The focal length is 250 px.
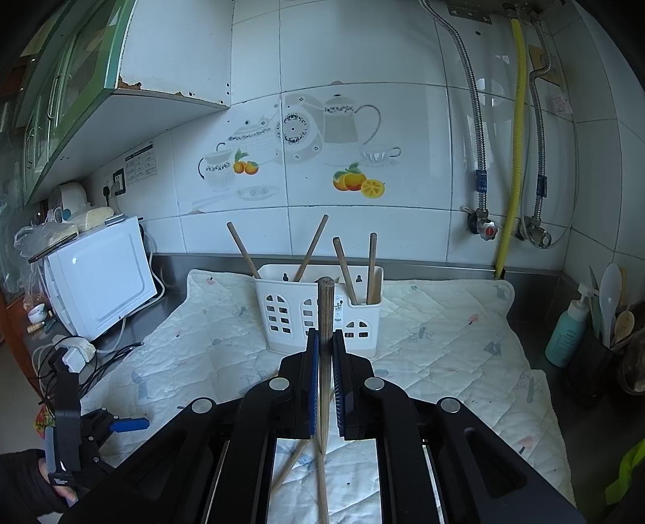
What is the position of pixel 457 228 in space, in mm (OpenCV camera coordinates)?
(269, -91, 434)

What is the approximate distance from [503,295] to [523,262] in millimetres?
94

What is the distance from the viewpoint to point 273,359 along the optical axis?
401 millimetres

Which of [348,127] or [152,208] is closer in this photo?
[348,127]

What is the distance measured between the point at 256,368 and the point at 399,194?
1.331 feet

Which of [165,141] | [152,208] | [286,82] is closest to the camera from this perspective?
[286,82]

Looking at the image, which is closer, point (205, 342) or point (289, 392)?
point (289, 392)

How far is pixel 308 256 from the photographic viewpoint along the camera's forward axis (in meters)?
0.40

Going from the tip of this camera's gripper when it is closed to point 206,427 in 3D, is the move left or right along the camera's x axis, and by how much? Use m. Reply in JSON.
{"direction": "left", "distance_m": 0.034}

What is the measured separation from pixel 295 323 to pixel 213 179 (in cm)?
39.8

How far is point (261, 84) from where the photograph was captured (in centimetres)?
40.3

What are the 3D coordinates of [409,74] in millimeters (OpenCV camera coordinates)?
(166, -377, 334)

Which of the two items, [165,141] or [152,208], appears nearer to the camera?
[165,141]

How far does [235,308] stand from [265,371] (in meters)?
0.23

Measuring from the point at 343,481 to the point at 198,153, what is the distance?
685 mm

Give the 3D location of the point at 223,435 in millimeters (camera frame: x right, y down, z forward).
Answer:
(-32, 53, 64)

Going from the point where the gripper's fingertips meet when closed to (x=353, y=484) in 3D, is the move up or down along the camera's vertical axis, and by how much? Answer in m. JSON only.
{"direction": "down", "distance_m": 0.193}

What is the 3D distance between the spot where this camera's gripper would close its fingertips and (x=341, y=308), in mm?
227

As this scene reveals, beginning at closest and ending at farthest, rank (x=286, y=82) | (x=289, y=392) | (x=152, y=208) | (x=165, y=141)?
(x=289, y=392) → (x=286, y=82) → (x=165, y=141) → (x=152, y=208)

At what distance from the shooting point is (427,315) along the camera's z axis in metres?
0.47

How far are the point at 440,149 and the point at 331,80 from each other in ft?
0.81

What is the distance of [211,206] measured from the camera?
552 millimetres

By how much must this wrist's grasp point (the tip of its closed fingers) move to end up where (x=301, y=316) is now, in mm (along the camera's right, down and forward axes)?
(-32, 28, 244)

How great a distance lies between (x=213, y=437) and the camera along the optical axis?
0.06 m

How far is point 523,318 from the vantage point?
1.402ft

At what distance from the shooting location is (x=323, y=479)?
0.670 feet

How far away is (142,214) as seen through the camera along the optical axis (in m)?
0.63
